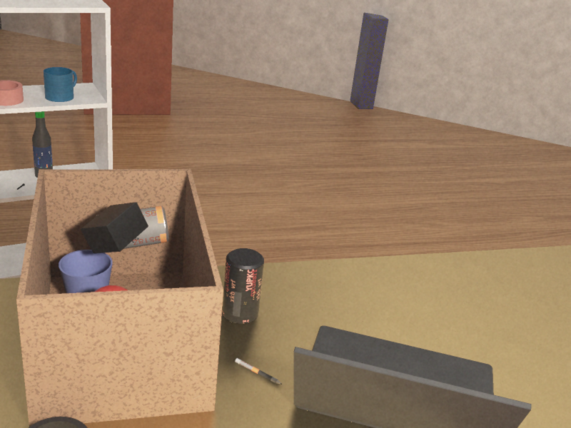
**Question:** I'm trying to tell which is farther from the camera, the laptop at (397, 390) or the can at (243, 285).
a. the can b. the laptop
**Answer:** a

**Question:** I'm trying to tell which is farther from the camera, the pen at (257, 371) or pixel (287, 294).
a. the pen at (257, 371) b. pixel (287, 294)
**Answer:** b

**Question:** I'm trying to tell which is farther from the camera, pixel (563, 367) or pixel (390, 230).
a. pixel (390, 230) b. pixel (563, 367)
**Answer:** a

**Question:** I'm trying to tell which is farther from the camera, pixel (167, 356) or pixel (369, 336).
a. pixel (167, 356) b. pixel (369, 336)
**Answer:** b

